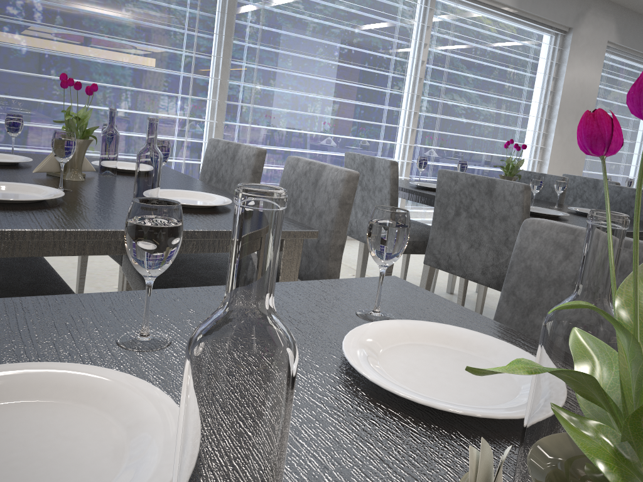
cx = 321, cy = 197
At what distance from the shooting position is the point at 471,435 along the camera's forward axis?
446mm

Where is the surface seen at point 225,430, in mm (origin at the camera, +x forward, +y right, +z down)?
(234, -41, 98)

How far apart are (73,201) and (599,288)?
1101 millimetres

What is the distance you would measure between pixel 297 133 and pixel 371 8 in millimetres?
1154

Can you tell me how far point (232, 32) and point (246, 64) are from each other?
0.25 meters

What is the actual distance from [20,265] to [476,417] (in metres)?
1.15

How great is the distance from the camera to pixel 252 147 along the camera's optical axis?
1.92 metres

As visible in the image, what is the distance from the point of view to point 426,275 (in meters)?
2.16

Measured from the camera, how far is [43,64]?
3.17 meters

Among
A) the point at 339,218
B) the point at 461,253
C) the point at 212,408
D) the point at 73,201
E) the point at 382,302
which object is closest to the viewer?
the point at 212,408

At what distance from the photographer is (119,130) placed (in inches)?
136

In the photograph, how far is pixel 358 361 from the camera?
0.52 m

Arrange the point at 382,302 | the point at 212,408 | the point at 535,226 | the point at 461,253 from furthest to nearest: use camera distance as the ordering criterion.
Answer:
the point at 461,253, the point at 535,226, the point at 382,302, the point at 212,408

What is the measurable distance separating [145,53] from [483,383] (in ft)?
11.0

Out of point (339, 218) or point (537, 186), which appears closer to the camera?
point (339, 218)

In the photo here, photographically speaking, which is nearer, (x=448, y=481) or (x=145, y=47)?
(x=448, y=481)

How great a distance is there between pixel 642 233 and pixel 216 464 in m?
2.15

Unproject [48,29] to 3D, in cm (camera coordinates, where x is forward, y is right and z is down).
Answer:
(315, -155, -95)

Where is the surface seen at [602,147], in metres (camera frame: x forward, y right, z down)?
(0.25, 0.13, -0.02)

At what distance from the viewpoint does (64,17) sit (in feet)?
10.4

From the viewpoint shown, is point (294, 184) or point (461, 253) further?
point (461, 253)

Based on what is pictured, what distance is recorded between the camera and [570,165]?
19.2 ft

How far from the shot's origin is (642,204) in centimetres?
253
